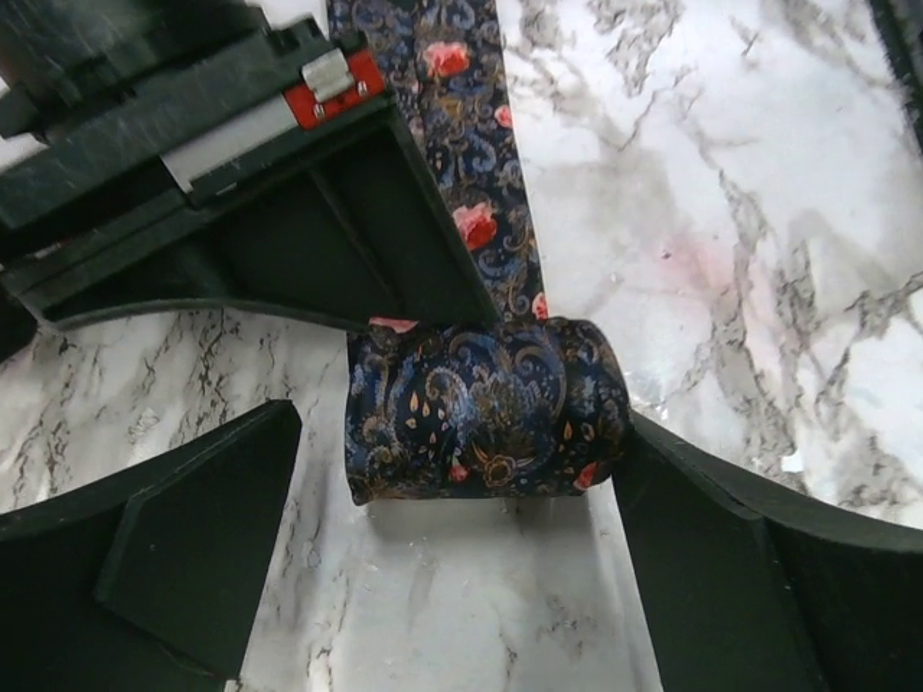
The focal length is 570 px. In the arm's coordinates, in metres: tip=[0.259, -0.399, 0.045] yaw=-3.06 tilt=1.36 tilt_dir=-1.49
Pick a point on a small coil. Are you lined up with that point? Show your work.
Small coil: at (483, 411)
Spot straight below the gripper: (441, 424)
Gap right in the image ≈ 0.011 m
Gap up in the image ≈ -0.007 m (measured parallel to the ground, though from here the point appears above the landing spot)
Image right, in the arm's axes = (cos(yaw), sin(yaw)) = (cos(-3.06), sin(-3.06)) = (-0.997, -0.082)
Image up, in the arm's axes = (-sin(yaw), cos(yaw)) = (0.082, -0.997)
Move = gap right * image right + gap up * image up = 0.011 * (-0.997, -0.082) + (-0.007) * (0.082, -0.997) = (-0.012, 0.006) m
New position = tip + move = (0.259, -0.399) + (-0.012, 0.006) = (0.247, -0.393) m
Distance to move = sqrt((-0.012)^2 + 0.006^2) = 0.013 m
Lined up (within 0.02 m)? 0.013 < 0.02, so yes
